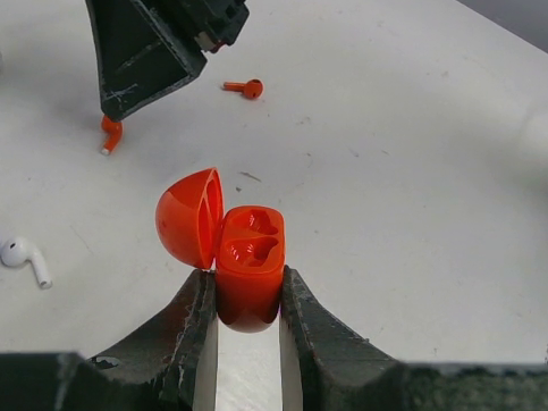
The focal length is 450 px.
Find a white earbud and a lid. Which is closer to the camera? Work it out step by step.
White earbud: at (18, 251), depth ≈ 22.9 cm
Lid: at (190, 210), depth ≈ 12.8 cm
Depths: 12.8 < 22.9
Closer to the camera: lid
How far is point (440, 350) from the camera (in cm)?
27.6
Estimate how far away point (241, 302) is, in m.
0.13
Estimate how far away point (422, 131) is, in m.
0.40
